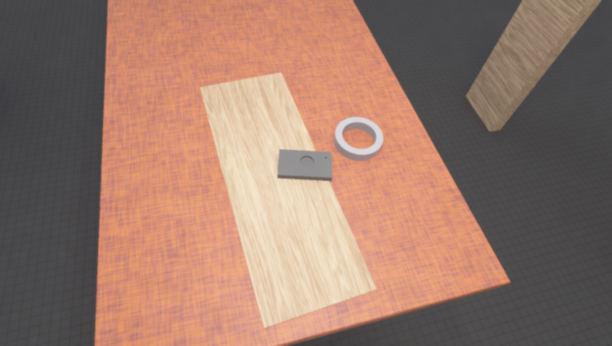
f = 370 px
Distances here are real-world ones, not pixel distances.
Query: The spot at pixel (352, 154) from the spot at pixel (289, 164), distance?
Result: 0.138 meters
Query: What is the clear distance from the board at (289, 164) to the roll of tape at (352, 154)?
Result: 0.022 meters
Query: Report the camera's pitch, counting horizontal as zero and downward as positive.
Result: 56 deg
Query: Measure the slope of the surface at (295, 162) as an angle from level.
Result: 0 deg
